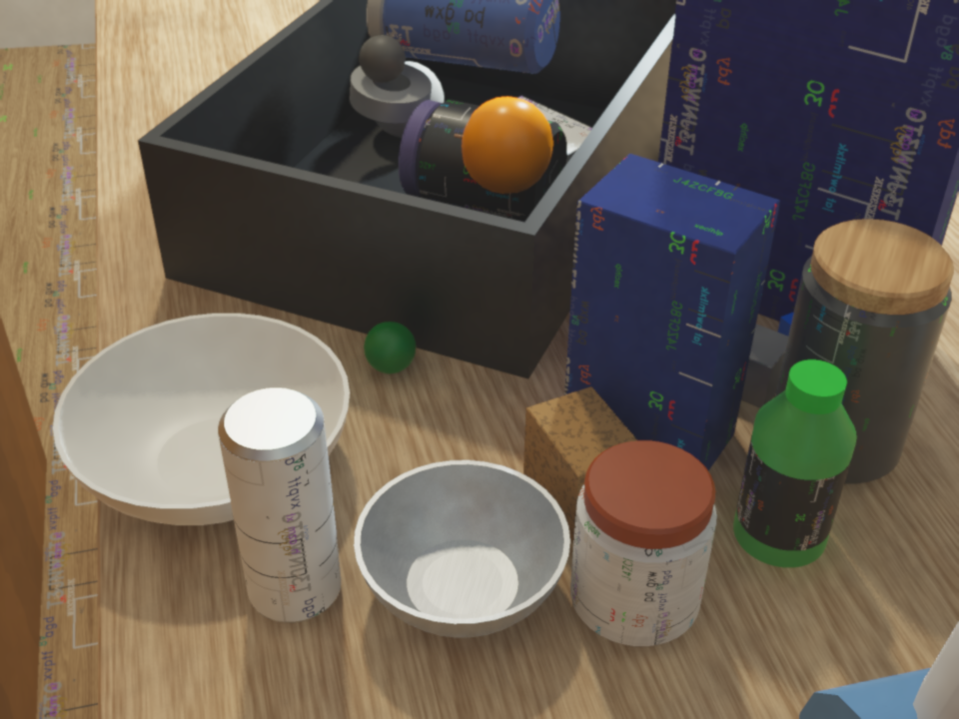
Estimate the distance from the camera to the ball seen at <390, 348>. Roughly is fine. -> 32 in
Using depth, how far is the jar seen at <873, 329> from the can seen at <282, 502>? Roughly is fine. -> 13 in
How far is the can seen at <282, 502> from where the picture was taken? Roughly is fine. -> 24 in
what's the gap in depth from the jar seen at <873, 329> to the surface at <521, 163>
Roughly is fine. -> 7 in
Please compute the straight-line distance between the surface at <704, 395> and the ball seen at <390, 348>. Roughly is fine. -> 9 in
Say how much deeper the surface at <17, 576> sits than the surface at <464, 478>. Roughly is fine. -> 36 in
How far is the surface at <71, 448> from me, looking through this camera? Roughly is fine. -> 28 in
